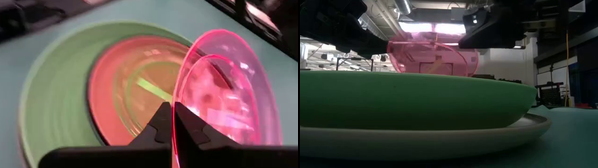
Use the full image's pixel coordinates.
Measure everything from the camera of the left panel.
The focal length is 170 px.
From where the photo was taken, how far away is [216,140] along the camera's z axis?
0.200ft

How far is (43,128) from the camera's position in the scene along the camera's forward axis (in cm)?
15.6

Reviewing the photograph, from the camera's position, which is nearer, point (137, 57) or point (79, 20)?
point (137, 57)

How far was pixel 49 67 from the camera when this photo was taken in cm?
19.1

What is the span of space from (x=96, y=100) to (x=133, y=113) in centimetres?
4.3

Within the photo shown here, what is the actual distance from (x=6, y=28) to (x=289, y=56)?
22.36 inches

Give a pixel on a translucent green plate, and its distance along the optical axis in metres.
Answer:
(148, 87), 0.218 metres

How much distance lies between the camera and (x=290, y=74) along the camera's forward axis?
0.380m

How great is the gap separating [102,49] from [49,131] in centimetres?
12.4

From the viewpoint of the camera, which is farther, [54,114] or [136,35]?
[136,35]

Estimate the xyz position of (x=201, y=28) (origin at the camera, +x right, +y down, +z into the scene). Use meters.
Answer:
(0.117, -0.124, 0.383)

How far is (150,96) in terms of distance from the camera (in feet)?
0.694

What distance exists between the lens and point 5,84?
7.78 inches

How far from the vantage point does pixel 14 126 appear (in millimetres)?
176

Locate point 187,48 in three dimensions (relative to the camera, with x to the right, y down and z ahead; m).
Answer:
(0.058, -0.054, 0.260)

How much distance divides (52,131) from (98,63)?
0.281 feet

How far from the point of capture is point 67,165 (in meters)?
0.036
